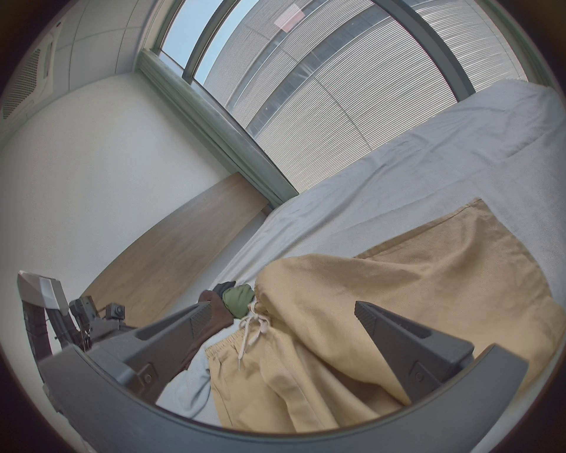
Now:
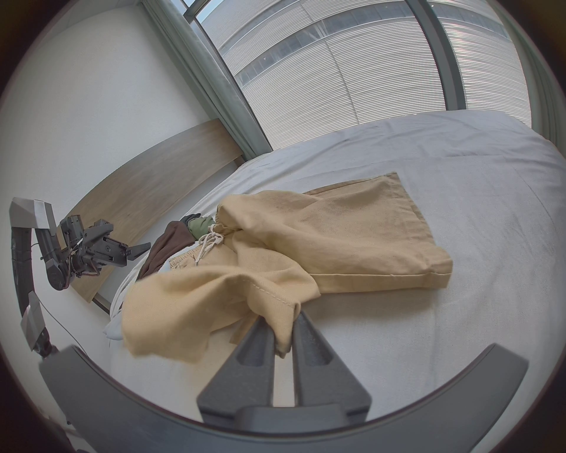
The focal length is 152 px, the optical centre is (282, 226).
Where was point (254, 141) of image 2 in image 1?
[278, 188]
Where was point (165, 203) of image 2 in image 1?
[196, 265]
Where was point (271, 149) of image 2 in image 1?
[296, 193]
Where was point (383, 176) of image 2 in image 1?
[470, 208]
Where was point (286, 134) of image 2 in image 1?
[308, 173]
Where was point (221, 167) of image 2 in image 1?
[250, 220]
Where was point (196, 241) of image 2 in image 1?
[235, 320]
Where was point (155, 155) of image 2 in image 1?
[181, 217]
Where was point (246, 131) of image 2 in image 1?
[268, 179]
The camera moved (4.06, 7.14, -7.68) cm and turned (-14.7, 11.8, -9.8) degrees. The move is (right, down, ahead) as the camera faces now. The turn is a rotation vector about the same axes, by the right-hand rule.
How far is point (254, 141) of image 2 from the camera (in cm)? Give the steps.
Same point in image 1: (278, 188)
Lens distortion: too large to triangulate
Depth by eye: about 112.8 cm
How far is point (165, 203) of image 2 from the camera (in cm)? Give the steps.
Same point in image 1: (196, 265)
Lens distortion: too large to triangulate
Depth by eye: about 76.9 cm
